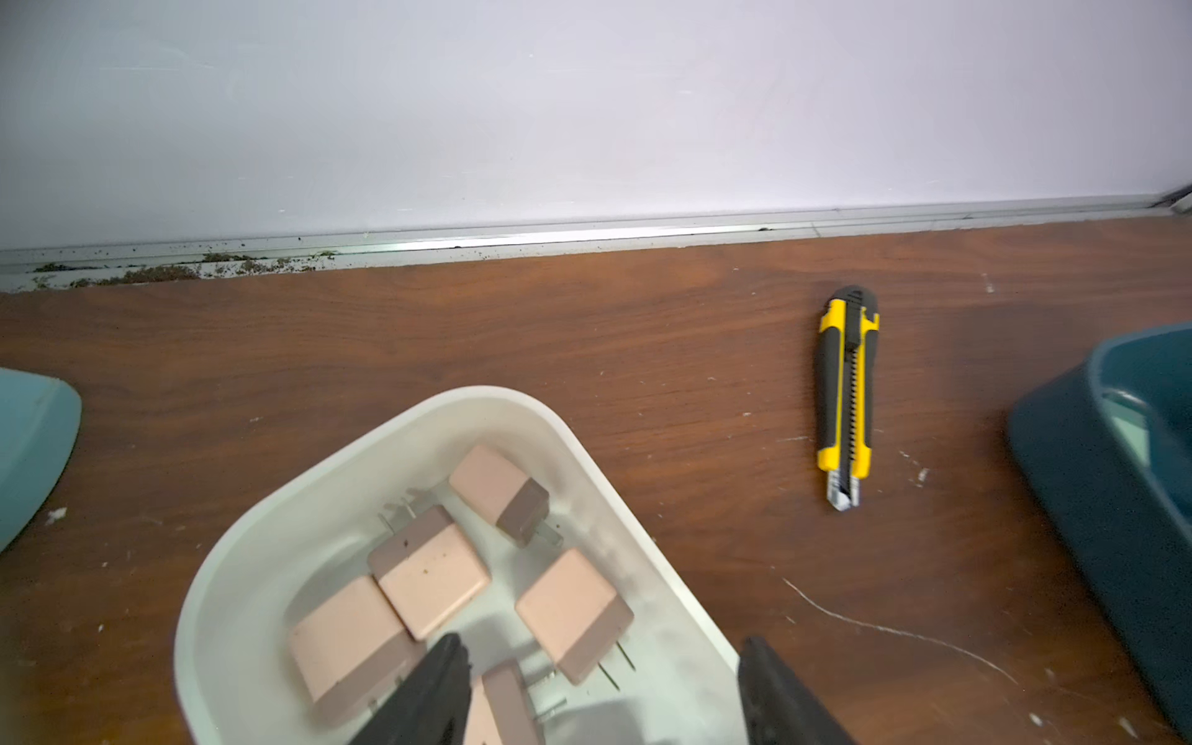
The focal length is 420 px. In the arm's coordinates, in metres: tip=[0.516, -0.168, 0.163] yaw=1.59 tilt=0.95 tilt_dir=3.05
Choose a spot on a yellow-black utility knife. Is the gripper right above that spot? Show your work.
Yellow-black utility knife: at (846, 352)
Where the gripper would land: (560, 637)
Offset right in the picture: about 0.196 m
Offset up in the picture: about 0.165 m
Picture right, in the arm's axes = (cos(yaw), sin(yaw)) = (cos(1.59), sin(1.59)) = (-0.019, 1.000)
Picture up, in the arm's axes = (-sin(yaw), cos(yaw)) = (-1.000, -0.019)
Move = offset right * picture right + offset up * picture up = 0.196 * (-0.019, 1.000) + 0.165 * (-1.000, -0.019) = (-0.169, 0.193) m
New position = tip + move = (0.516, -0.168) + (-0.169, 0.193) = (0.347, 0.025) m
Length of the move = sqrt((-0.169)^2 + 0.193^2) = 0.257 m
Lined up (within 0.02 m)? 0.257 >= 0.02, so no
